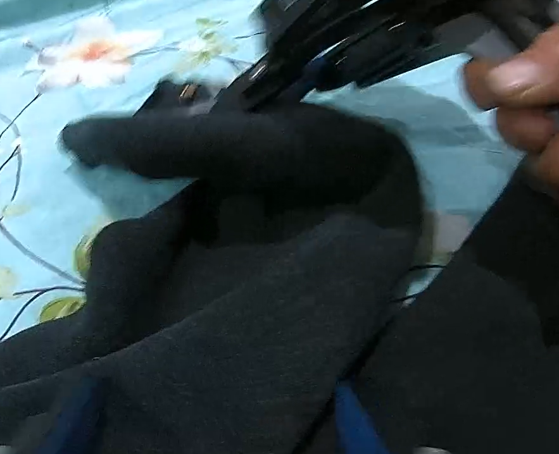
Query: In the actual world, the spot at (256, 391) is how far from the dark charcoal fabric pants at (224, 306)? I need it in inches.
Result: 1 inch
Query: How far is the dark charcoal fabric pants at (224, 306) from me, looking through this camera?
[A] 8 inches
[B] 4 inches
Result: B
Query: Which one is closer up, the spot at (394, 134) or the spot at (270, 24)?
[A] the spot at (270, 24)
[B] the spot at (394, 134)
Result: A
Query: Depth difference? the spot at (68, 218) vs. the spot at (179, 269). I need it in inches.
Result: 1 inch
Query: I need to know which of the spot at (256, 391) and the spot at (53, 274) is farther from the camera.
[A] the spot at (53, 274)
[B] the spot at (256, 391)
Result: A
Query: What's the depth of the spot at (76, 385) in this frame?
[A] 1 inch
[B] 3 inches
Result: B
